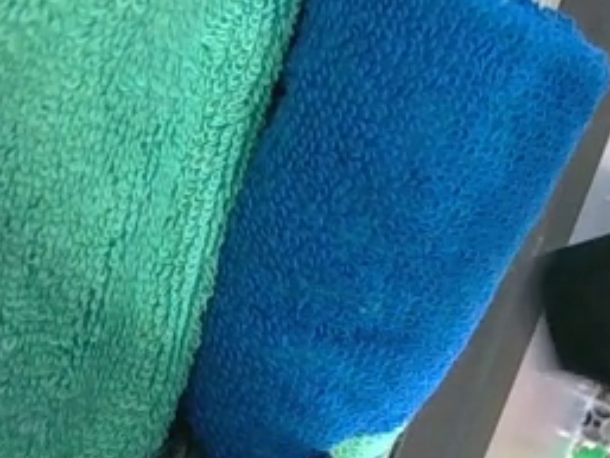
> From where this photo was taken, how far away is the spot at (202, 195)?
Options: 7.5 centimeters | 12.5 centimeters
12.5 centimeters
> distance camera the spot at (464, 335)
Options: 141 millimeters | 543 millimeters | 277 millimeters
141 millimeters
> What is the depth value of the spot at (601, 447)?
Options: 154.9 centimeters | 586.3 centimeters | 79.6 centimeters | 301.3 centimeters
79.6 centimeters
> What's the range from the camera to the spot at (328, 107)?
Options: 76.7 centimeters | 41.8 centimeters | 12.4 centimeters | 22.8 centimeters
12.4 centimeters
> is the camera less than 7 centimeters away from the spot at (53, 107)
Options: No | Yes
No
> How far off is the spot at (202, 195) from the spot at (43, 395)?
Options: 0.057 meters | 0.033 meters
0.033 meters
